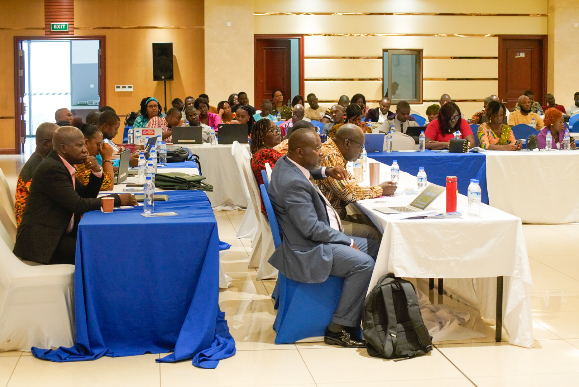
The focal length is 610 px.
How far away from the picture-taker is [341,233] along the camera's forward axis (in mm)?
3129

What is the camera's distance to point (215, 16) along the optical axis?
1189 centimetres

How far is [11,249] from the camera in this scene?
3.15 m

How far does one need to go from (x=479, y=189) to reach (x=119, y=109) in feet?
35.5

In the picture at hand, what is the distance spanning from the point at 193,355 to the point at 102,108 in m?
6.04

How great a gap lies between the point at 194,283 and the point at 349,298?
2.54 feet

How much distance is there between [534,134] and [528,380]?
4.81m

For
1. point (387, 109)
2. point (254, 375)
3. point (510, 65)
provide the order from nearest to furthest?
point (254, 375) < point (387, 109) < point (510, 65)

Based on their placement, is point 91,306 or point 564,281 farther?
point 564,281

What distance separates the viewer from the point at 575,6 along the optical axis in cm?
1239

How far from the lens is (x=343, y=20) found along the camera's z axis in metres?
12.3

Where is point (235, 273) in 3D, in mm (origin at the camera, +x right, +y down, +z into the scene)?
(-391, 588, 4438)

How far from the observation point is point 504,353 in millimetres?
2971

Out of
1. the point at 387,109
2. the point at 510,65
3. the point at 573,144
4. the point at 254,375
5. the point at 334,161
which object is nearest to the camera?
the point at 254,375

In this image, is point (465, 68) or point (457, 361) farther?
point (465, 68)

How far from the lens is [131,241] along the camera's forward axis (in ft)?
9.29

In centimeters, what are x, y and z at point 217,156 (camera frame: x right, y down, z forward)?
(-83, -43, 701)

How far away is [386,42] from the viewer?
12391mm

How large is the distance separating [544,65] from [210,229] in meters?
11.8

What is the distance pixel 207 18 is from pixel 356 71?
315cm

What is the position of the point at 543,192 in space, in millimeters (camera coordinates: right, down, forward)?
(2562, -9, 6129)

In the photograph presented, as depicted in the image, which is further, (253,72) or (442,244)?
(253,72)

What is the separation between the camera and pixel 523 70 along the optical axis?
1286 centimetres
